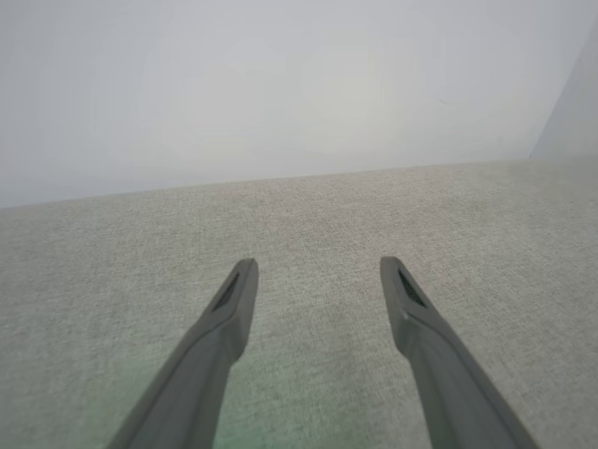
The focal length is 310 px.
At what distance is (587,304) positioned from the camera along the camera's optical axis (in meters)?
0.14

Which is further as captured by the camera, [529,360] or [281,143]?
[281,143]

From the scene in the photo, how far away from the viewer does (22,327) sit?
167mm

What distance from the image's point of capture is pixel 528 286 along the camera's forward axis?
15.4 centimetres

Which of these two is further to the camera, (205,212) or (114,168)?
(114,168)

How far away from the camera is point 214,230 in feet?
0.71

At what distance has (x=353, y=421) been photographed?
4.62 inches

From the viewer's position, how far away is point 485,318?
14.3 cm

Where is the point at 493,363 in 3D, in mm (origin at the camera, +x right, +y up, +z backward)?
(85, -61, -127)

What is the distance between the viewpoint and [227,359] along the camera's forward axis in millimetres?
78

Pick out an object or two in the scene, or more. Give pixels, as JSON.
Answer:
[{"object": "pale wall", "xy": [238, 92]}]

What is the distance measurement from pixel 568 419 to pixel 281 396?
4.50 inches

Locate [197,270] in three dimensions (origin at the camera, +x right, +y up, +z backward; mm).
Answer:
(-60, -28, -187)

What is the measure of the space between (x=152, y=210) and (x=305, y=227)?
0.12 m

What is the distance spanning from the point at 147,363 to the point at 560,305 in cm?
20.3

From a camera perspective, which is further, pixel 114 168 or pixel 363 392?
pixel 114 168

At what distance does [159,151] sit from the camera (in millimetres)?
391

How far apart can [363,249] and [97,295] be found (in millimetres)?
155
